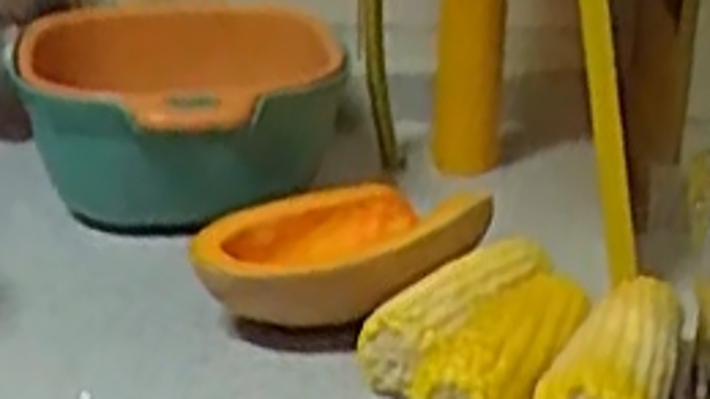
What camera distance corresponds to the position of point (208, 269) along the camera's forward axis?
95.4 centimetres

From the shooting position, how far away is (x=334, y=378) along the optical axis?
90.9 cm

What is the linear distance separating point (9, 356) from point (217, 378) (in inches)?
5.21

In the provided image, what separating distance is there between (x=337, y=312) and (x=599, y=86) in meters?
0.479

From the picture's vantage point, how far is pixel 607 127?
1.324 m

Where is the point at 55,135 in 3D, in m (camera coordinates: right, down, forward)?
(-0.224, -0.048, 1.138)

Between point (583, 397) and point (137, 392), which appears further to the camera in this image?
point (137, 392)

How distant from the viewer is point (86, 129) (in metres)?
1.101

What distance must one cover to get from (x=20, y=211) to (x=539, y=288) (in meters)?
0.567

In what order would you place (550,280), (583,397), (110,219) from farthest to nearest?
1. (110,219)
2. (550,280)
3. (583,397)

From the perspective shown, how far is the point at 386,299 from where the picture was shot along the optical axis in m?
0.897

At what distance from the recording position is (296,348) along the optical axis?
0.930m

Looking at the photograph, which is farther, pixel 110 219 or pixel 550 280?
pixel 110 219

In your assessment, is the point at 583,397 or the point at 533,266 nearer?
the point at 583,397

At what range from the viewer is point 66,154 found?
3.703 feet

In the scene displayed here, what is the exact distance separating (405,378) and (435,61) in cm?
52.0

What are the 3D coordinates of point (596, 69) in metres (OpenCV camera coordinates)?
(0.197, -0.106, 1.290)

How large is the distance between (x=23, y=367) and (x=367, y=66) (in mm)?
553

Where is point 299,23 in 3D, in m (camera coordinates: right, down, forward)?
(-0.041, -0.129, 1.130)

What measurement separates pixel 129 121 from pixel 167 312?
0.535ft

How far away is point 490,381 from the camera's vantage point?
78.7 centimetres

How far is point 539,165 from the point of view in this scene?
4.161 feet

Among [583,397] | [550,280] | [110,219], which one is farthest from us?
[110,219]
